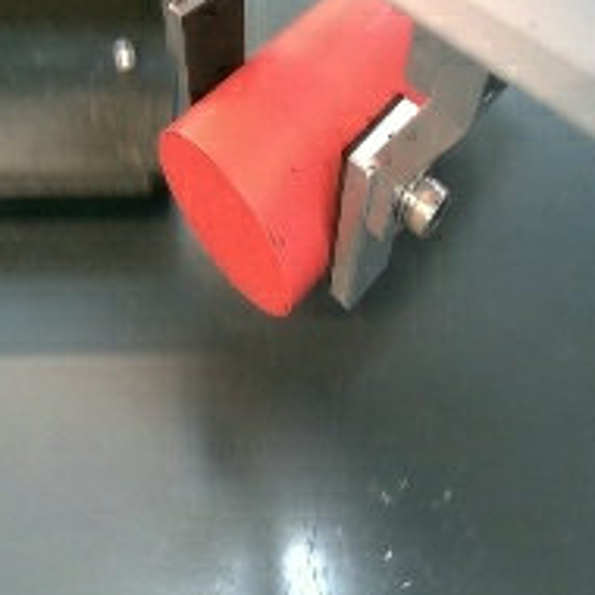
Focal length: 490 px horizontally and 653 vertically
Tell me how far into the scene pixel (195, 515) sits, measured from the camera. approximately 14.8 cm
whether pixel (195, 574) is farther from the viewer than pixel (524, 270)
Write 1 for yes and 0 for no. 0
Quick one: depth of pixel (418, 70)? approximately 10.4 cm
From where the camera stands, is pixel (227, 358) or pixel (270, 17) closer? pixel (227, 358)
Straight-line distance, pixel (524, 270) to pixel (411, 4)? approximately 14.1 cm
